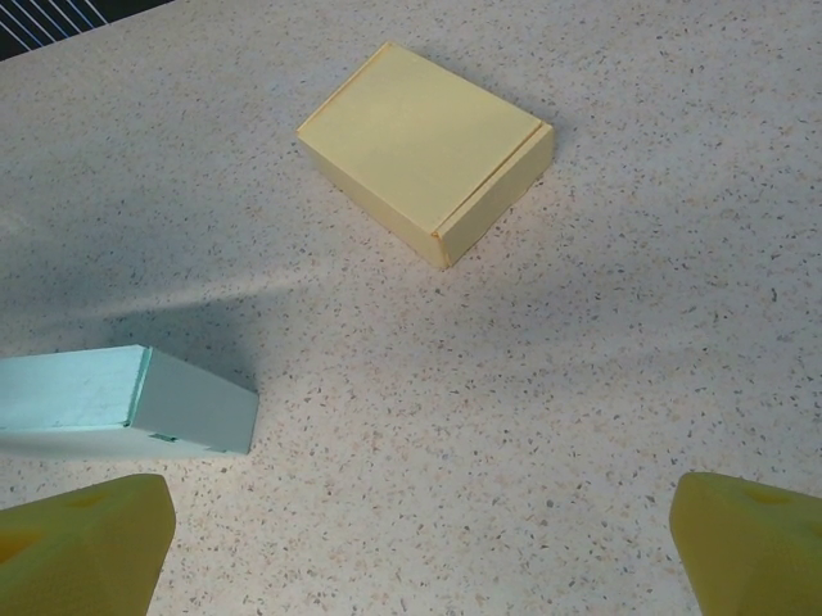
You point straight at the small yellow box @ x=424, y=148 after moving 0.5 centimeters right and 2.4 centimeters up.
Along where the gripper points, the separation between its tips and the small yellow box is 27.2 centimeters.
